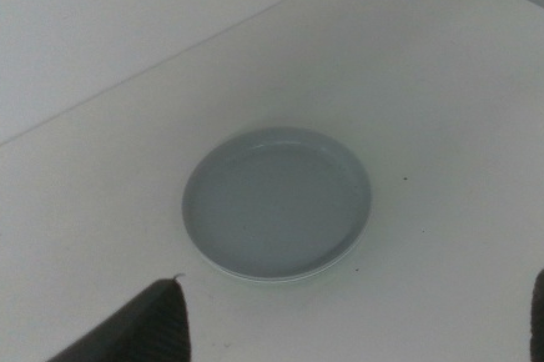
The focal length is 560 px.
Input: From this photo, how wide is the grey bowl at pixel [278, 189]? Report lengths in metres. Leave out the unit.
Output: 0.191
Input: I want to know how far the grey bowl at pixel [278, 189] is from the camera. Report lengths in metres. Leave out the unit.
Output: 0.604
